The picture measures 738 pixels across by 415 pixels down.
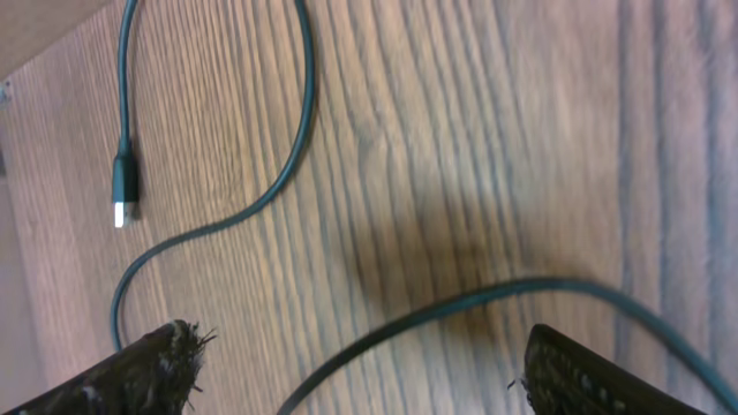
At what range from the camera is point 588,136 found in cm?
11.8

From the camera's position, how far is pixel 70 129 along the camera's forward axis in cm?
25.3

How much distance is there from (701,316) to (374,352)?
4.39 inches

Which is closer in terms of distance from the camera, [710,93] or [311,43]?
[710,93]

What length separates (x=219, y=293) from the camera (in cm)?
19.9

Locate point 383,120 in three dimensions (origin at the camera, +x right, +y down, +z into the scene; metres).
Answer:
(0.007, -0.034, 0.149)

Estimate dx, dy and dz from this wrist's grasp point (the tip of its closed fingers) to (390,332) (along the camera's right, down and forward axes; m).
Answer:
(0.010, 0.018, 0.060)

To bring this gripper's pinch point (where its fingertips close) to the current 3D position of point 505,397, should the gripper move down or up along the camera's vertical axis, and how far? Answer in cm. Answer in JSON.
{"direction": "down", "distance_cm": 3.5}

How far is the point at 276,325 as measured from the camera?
183 millimetres

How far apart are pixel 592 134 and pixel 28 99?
36.4 centimetres

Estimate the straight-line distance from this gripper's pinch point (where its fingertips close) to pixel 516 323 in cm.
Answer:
6.6

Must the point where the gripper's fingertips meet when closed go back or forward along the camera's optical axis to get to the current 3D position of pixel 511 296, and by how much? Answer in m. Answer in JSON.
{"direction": "forward", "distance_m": 0.037}

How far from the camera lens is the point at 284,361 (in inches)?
7.17

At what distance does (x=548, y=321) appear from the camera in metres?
0.127

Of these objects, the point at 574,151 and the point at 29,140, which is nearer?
the point at 574,151

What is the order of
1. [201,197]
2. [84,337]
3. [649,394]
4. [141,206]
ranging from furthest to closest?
[84,337] > [141,206] > [201,197] > [649,394]

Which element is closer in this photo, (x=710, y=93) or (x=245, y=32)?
(x=710, y=93)

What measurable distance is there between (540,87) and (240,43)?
137 mm

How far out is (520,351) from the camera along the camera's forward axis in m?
0.132

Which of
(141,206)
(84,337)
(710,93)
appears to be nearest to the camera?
(710,93)

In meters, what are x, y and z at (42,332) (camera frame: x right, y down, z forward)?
(-0.257, 0.101, 0.295)

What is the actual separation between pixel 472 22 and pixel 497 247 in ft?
0.263

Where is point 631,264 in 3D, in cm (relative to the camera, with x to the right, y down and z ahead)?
(8.3, 1.8, 11.5)

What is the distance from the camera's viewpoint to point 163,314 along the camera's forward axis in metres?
0.223

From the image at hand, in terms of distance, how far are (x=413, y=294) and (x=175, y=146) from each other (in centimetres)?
15.3

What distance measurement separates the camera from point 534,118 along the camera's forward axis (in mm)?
125
